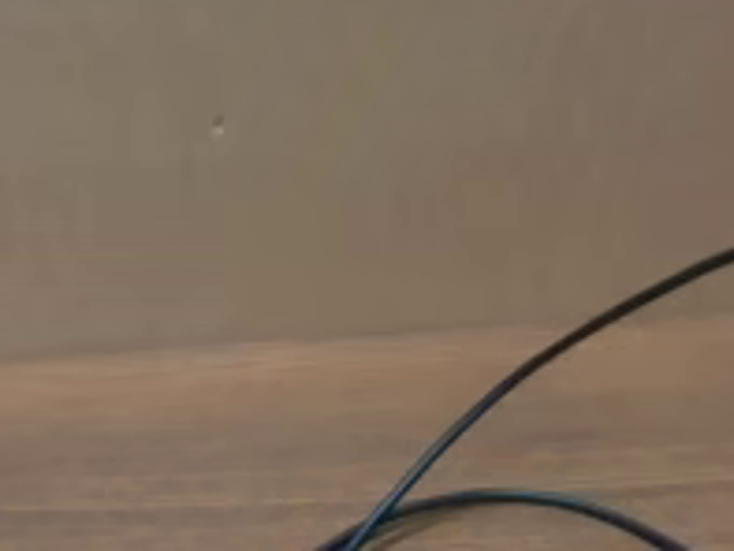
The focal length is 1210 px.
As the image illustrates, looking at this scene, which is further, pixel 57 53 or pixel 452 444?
pixel 57 53

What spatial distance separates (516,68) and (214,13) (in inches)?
6.01

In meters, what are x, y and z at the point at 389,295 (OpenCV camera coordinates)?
(0.010, 0.012, 0.658)

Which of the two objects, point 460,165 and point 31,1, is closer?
point 31,1

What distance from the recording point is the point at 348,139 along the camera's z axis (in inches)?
24.69

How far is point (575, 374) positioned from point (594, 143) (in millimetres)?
122

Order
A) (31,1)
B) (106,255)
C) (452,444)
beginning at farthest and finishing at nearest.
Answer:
(106,255)
(31,1)
(452,444)

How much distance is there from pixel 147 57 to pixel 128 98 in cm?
2.2

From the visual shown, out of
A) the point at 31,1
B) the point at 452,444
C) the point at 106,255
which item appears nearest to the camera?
the point at 452,444

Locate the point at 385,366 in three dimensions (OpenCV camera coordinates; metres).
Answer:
(0.008, 0.047, 0.622)

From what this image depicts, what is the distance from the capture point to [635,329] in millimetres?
660

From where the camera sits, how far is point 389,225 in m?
0.646

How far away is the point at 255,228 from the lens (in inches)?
24.97

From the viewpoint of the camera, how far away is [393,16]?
2.000 feet

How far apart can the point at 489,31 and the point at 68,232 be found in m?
0.234

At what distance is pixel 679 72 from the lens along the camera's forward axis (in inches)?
25.25

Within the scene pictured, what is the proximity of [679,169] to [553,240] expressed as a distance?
7.3cm

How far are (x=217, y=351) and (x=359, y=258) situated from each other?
9.0 cm

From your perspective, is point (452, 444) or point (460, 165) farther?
point (460, 165)

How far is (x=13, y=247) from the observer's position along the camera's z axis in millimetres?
619

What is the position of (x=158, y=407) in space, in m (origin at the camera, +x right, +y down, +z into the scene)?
(-0.102, 0.064, 0.578)

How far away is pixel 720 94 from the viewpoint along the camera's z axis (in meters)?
0.648

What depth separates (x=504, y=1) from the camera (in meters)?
0.616
